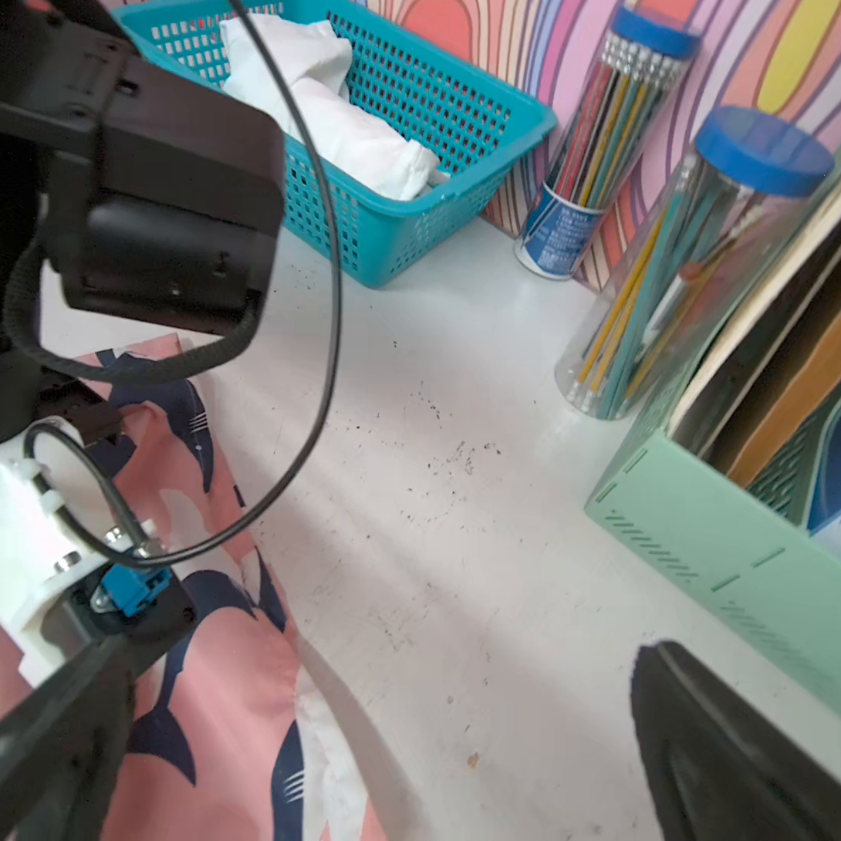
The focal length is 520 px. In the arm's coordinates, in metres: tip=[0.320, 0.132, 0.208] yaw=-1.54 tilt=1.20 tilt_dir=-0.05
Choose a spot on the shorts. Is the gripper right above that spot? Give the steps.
Shorts: at (237, 716)
Going straight down, the gripper lands at: (309, 788)
Offset right in the picture ≈ -0.037 m
Offset up in the picture ≈ 0.024 m
Picture right, in the arm's axes = (cos(yaw), sin(yaw)) = (cos(-1.54), sin(-1.54)) = (0.031, -1.000)
Picture up, in the arm's axes = (-sin(yaw), cos(yaw)) = (1.000, 0.031)
Move = offset right * picture right + offset up * picture up = -0.037 * (0.031, -1.000) + 0.024 * (1.000, 0.031) = (0.023, 0.038) m
New position = tip + move = (0.320, 0.132) + (0.023, 0.038) = (0.343, 0.170) m
Distance to move = sqrt(0.023^2 + 0.038^2) = 0.044 m
Lined up (within 0.02 m)? 0.044 >= 0.02, so no
